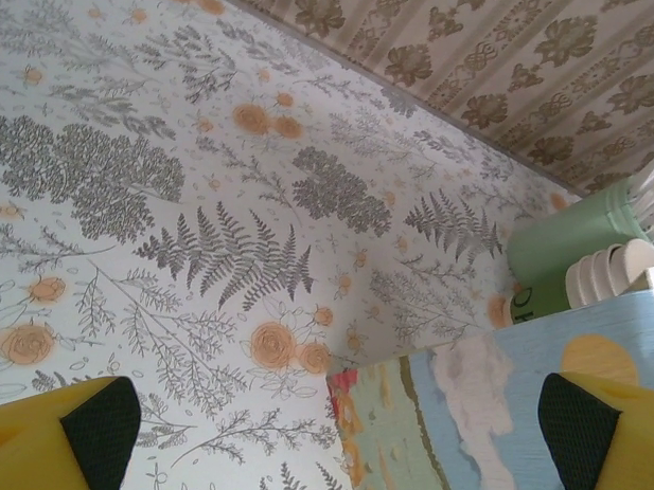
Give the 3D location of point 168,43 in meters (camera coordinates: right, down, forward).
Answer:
(-0.167, -0.211, 0.430)

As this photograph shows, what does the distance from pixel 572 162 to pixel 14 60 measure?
0.753m

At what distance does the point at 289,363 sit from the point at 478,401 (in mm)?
183

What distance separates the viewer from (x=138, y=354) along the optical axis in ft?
1.013

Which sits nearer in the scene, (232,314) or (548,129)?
(232,314)

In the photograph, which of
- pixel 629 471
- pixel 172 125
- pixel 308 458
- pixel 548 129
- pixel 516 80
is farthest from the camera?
pixel 548 129

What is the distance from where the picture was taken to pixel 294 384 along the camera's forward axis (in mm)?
353

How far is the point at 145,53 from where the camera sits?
41.3cm

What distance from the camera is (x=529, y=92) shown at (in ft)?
1.904

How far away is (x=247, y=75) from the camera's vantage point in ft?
1.518

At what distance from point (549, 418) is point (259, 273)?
0.308m

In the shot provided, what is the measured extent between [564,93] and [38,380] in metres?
0.676

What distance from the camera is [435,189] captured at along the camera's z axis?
0.529 m

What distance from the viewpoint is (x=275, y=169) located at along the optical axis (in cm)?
43.0

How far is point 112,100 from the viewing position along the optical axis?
0.378 meters

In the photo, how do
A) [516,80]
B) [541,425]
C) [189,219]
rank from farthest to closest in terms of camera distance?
[516,80] > [189,219] > [541,425]

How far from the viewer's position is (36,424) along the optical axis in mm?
70

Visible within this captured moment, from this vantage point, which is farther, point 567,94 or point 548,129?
point 548,129

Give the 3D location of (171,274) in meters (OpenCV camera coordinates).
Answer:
(-0.129, 0.025, 0.342)

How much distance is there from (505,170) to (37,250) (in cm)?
58.9

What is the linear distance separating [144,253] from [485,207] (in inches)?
17.11

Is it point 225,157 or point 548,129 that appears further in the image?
point 548,129

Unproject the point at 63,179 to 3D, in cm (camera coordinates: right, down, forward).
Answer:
(-21.4, -5.3, 33.2)
